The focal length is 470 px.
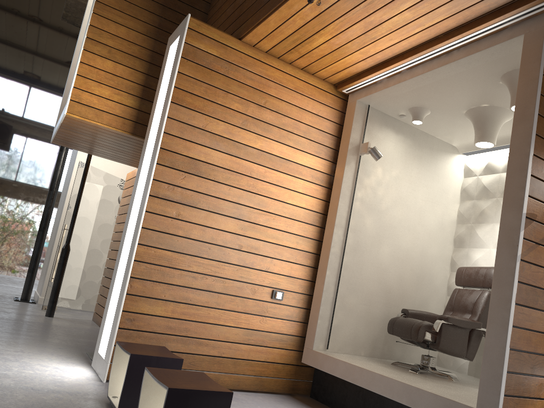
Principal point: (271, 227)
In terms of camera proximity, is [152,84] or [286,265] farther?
[152,84]

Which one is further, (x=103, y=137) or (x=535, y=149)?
(x=103, y=137)

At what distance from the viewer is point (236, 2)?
14.9 ft

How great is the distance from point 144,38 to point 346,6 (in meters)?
2.47

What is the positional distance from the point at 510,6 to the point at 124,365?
3522 mm

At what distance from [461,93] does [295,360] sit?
112 inches

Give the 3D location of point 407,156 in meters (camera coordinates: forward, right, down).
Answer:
(4.97, 1.43, -0.75)

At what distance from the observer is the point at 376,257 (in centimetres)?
473

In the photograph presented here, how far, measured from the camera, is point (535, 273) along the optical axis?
2.91 metres

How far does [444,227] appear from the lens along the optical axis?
17.2ft

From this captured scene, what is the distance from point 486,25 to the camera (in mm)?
3269

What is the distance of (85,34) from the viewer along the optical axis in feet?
15.4

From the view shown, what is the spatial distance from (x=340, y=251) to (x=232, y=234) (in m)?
1.08

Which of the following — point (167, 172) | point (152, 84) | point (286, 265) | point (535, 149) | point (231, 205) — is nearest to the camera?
point (535, 149)

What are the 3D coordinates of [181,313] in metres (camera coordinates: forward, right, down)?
(3.91, -0.75, 0.71)

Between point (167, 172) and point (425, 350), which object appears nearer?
point (167, 172)

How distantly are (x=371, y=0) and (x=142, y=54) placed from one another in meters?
2.65

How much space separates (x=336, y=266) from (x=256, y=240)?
0.82 meters

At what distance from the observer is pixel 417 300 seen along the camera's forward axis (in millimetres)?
5003

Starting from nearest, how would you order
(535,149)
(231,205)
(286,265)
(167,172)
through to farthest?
(535,149), (167,172), (231,205), (286,265)

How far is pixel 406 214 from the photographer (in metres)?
4.95

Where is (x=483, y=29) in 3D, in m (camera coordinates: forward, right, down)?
(3.31, 1.49, -1.39)

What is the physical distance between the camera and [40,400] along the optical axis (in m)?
2.89
